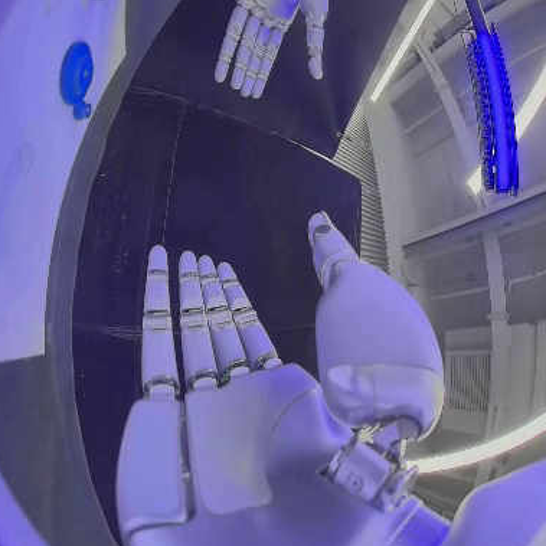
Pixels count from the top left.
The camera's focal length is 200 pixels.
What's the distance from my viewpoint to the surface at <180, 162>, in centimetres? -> 70.4cm.
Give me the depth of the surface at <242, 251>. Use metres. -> 0.817m.
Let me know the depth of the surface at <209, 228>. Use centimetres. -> 76.4cm.
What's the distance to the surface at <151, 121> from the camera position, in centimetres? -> 62.8cm.
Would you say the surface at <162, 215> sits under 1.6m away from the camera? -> Yes.
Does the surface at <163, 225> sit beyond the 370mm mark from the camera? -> Yes.
